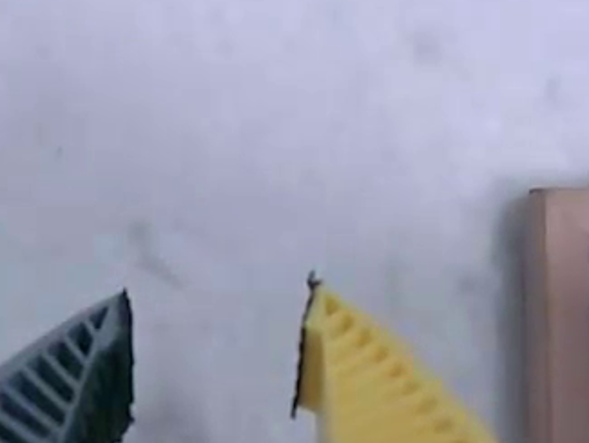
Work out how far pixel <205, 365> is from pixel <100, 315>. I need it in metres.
0.046 metres
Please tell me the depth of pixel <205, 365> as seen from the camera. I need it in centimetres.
16.2 centimetres
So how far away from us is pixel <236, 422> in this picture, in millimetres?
163 millimetres
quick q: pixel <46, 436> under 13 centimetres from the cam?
yes
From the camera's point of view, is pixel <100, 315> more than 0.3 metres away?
no
